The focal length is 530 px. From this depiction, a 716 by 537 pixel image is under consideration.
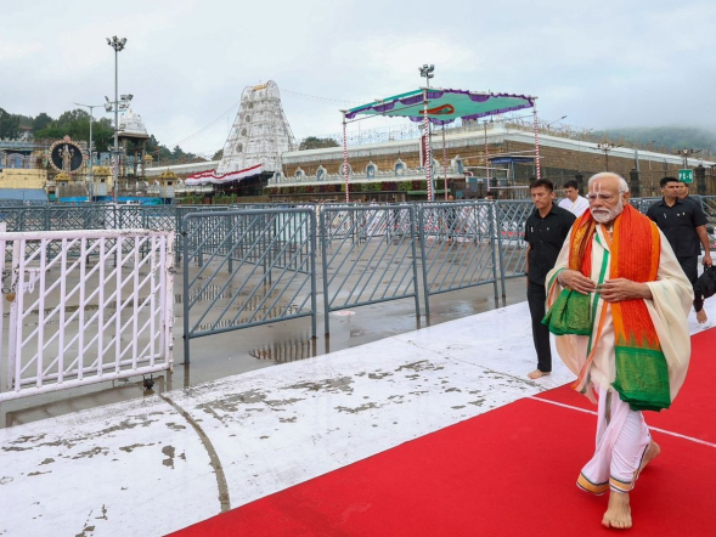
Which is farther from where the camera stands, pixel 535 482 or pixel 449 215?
pixel 449 215

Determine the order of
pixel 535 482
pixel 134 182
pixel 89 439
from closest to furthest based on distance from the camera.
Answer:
pixel 535 482, pixel 89 439, pixel 134 182

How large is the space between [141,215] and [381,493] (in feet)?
44.9

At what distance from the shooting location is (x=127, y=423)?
3506mm

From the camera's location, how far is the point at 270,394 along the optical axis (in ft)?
13.3

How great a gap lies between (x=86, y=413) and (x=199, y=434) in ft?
3.09

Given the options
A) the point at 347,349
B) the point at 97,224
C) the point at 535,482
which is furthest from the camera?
the point at 97,224

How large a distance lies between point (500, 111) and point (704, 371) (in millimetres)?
21816

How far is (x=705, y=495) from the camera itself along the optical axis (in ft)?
8.24

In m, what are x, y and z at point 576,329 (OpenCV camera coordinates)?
(1.04, 0.29, 2.54)

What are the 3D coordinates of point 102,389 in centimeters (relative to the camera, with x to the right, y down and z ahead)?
(-201, 95, 420)

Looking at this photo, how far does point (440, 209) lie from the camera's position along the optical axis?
8120mm

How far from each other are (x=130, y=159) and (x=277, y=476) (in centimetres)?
8274

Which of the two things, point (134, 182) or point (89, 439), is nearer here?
point (89, 439)

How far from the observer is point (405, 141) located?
45.5m

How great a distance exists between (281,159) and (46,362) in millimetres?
53292

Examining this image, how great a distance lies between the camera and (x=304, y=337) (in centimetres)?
580

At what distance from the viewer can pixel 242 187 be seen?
55753mm

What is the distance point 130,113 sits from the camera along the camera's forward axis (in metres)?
76.5

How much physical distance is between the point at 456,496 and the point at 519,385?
180cm

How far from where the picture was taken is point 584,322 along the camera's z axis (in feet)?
8.29

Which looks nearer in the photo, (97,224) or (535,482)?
(535,482)

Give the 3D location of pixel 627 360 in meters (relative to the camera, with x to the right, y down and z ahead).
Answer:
(1.17, 0.40, 2.32)
